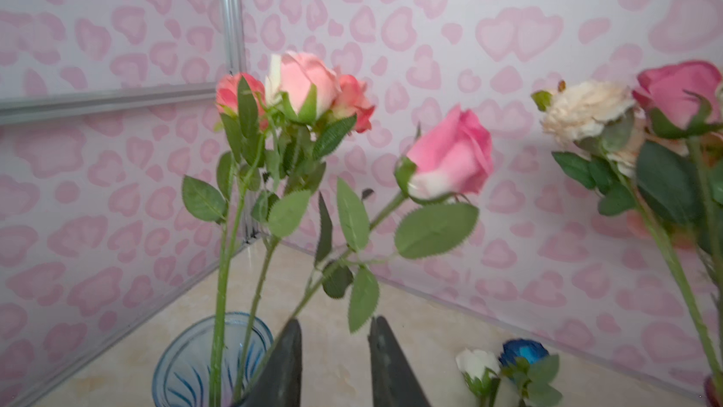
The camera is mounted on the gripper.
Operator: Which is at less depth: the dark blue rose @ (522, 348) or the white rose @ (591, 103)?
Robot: white rose
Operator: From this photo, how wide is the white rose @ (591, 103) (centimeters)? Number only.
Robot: 4.9
